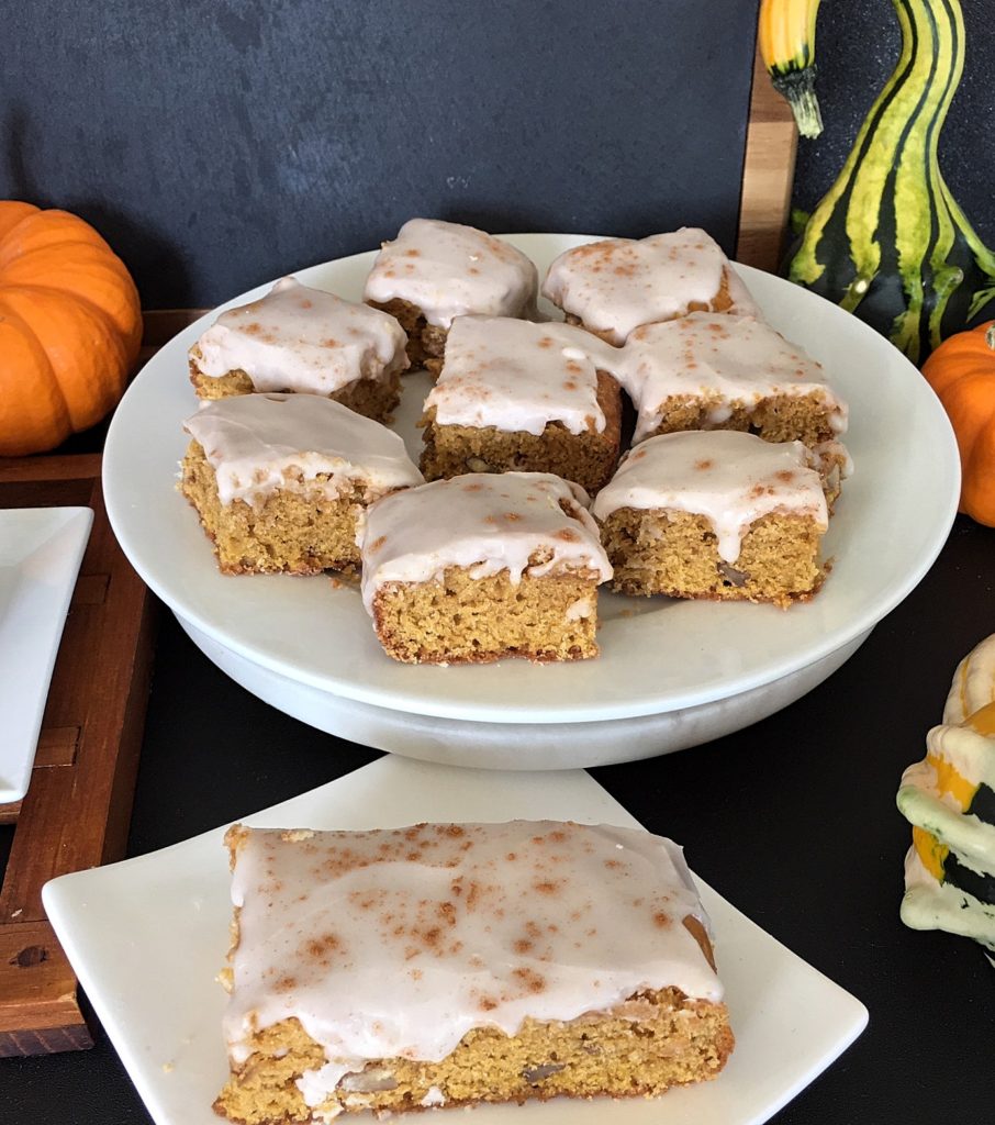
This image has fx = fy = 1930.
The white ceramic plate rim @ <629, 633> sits 61.7 centimeters from the camera.
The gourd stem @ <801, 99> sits 70.3 centimeters from the camera.
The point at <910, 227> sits 75.0 centimeters from the camera.
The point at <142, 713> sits 64.6 centimeters from the camera.
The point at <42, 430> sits 74.2 centimeters from the camera.
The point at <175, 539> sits 64.1 centimeters from the camera.
